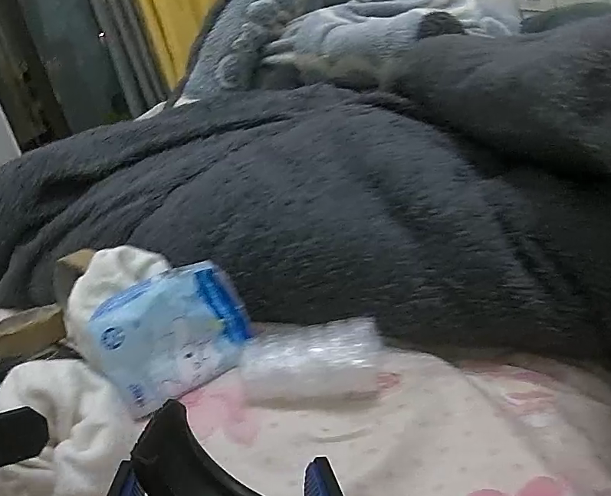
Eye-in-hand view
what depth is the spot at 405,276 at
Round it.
The camera is 22 centimetres from the spot at 405,276.
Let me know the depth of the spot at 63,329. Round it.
I'd estimate 27 centimetres.
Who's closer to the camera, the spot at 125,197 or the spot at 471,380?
The spot at 471,380 is nearer the lens.
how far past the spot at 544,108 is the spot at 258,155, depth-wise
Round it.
About 12 centimetres.
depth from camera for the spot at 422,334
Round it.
The camera is 22 centimetres from the spot at 422,334.
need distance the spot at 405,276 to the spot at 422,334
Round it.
Close to 3 centimetres.
